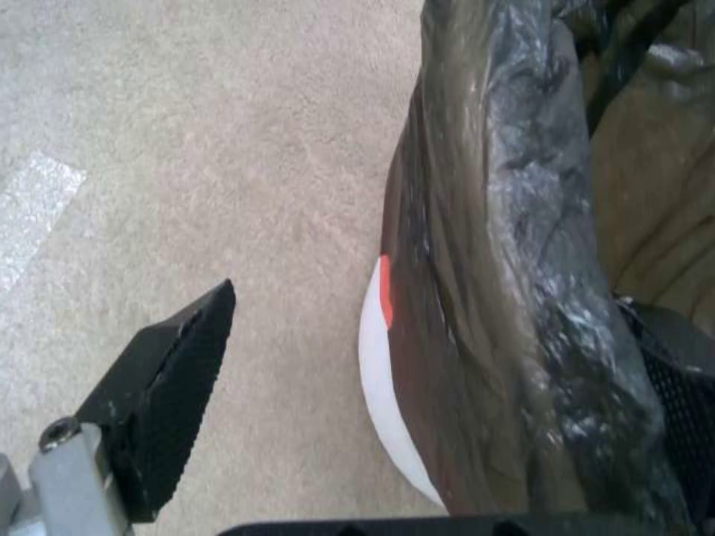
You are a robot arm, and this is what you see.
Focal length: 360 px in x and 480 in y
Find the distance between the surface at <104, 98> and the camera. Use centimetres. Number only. 30.5
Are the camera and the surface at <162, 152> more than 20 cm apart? yes
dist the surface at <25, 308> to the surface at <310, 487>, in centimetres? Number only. 22.0
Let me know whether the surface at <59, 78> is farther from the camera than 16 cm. yes
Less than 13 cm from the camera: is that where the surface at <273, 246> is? no
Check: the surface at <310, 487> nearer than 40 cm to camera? yes
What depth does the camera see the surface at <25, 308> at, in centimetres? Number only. 25.1
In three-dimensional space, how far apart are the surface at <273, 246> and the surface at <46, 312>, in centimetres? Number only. 16.2
